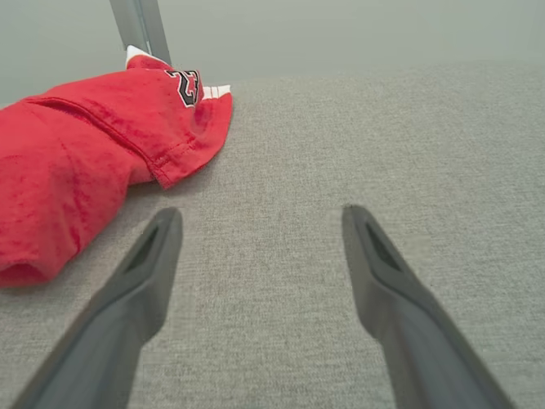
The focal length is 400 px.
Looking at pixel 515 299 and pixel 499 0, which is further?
pixel 499 0

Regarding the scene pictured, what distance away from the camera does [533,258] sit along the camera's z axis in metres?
0.21

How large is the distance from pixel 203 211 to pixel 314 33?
0.53 m

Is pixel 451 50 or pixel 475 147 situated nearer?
pixel 475 147

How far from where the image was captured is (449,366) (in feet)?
0.22

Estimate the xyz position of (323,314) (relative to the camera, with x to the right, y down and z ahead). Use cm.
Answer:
(2.3, 4.9, 18.6)

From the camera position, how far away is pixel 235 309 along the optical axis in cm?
18.8

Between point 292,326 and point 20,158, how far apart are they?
0.14 meters

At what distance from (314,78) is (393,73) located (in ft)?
0.25

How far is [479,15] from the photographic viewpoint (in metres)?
0.66

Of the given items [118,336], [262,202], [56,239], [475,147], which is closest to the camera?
[118,336]

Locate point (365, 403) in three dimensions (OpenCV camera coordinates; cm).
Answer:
(3.5, 7.6, 15.9)

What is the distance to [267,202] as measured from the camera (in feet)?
0.79

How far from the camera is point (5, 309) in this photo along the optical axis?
0.19m

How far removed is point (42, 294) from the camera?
7.72 inches

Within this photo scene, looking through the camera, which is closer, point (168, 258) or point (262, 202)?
point (168, 258)

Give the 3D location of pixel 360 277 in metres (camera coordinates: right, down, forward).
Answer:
(0.019, 0.016, 0.092)

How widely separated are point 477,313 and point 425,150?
126mm

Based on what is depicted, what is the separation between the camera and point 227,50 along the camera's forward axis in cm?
67.3

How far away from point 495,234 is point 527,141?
0.11m

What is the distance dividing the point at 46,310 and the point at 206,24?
0.57 meters

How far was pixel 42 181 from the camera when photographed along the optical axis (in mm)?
177

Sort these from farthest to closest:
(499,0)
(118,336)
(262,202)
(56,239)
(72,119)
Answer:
1. (499,0)
2. (262,202)
3. (72,119)
4. (56,239)
5. (118,336)
